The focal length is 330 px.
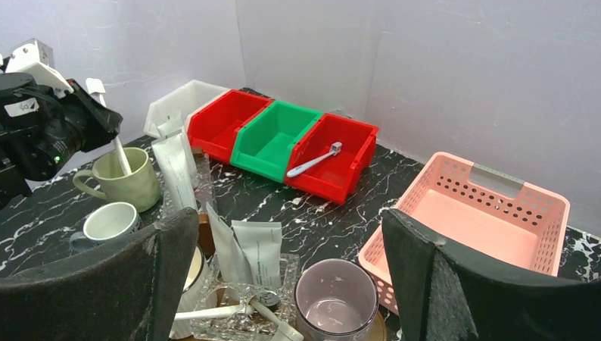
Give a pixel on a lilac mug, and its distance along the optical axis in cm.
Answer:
[336,305], 40.7 cm

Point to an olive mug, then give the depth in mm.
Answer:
(123, 182), 527 mm

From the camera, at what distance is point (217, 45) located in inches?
33.32

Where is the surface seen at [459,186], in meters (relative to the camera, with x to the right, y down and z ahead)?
(0.284, 0.028, 0.580)

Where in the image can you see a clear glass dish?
[241, 336]

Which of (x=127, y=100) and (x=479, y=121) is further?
(x=127, y=100)

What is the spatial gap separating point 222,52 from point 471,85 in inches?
23.94

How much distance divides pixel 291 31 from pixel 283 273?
0.599 metres

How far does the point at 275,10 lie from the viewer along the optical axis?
77.3 centimetres

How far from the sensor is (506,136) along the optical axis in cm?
57.1

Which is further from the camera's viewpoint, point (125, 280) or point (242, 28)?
point (242, 28)

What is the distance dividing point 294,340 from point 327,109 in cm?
63.4

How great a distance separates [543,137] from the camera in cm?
53.3

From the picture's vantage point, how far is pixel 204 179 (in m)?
0.563

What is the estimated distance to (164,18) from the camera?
2.360 ft

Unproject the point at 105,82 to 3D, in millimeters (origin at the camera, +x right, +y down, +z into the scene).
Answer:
(-400, -181, 679)

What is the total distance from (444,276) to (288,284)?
29.4 centimetres

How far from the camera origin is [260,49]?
0.869 metres

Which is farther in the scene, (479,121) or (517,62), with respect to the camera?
(479,121)

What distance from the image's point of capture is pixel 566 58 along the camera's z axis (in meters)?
0.467
